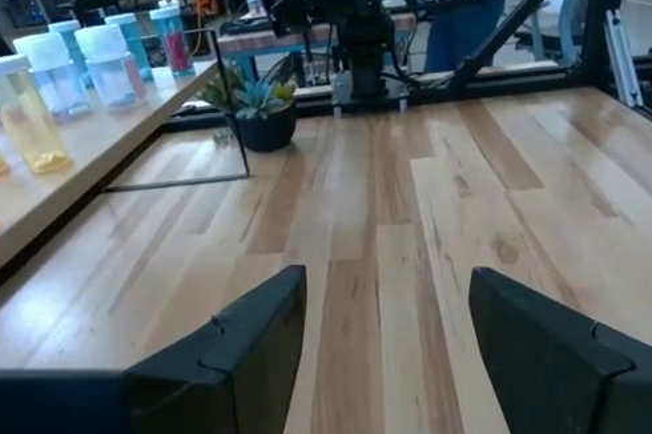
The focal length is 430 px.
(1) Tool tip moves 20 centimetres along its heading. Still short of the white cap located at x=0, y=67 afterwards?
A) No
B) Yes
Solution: A)
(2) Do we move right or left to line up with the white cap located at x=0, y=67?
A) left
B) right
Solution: A)
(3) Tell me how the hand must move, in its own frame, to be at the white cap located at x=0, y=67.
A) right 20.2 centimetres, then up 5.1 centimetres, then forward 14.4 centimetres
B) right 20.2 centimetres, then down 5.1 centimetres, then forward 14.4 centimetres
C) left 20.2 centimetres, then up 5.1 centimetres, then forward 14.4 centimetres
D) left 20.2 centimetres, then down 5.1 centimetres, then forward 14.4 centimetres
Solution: C)
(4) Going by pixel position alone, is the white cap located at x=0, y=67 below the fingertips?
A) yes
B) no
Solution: B)
